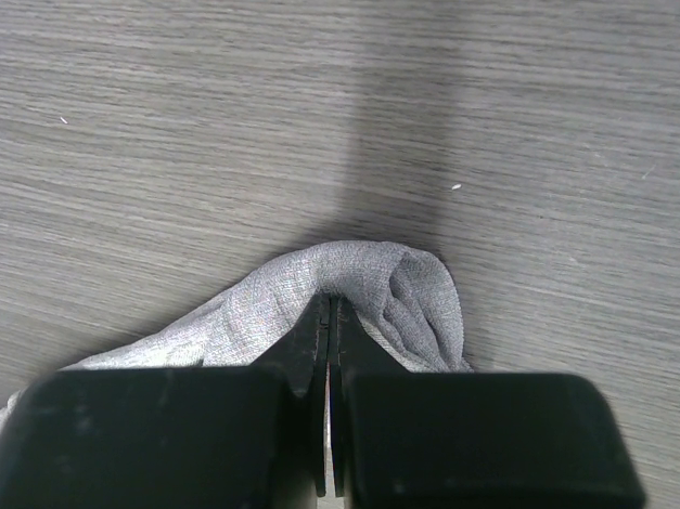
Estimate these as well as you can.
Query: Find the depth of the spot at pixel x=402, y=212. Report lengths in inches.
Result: 5.7
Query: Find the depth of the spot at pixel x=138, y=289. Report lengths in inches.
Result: 7.8
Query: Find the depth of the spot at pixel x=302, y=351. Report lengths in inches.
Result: 3.6
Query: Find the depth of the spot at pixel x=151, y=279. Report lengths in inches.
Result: 7.6
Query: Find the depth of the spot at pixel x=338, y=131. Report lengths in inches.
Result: 5.5
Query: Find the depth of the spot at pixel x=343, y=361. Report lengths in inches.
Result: 3.4
